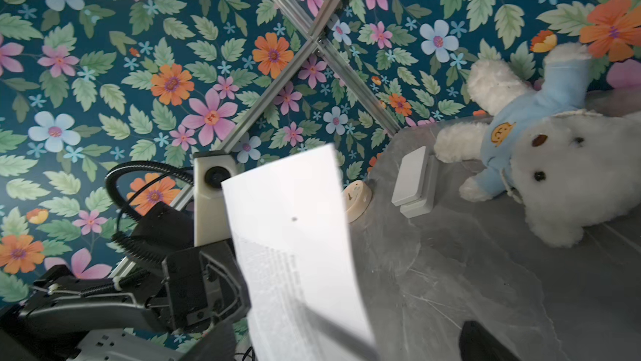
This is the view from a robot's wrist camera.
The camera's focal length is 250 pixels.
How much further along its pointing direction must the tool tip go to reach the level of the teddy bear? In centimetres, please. 17.5 cm
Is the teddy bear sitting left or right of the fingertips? right
